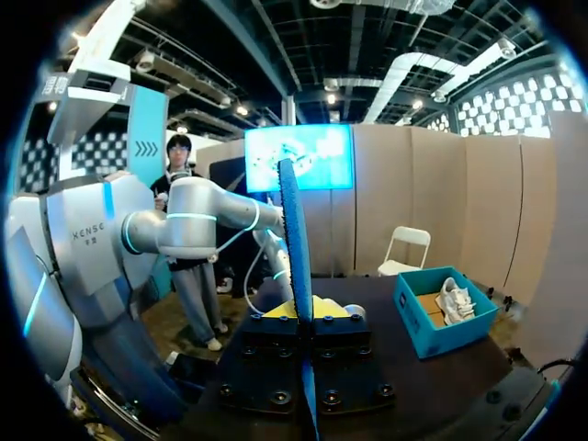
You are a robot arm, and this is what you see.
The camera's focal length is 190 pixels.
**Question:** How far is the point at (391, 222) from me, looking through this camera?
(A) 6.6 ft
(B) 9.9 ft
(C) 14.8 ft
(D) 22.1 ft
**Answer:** (A) 6.6 ft

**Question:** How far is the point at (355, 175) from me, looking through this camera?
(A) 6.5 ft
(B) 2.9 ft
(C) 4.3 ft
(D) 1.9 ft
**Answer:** (A) 6.5 ft

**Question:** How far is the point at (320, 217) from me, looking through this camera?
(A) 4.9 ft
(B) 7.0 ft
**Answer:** (B) 7.0 ft

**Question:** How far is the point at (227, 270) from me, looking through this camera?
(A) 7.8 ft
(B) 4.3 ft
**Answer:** (A) 7.8 ft

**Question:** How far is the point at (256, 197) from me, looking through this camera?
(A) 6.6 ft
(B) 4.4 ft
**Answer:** (A) 6.6 ft

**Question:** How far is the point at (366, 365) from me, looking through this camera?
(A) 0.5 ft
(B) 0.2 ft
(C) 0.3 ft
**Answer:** (B) 0.2 ft

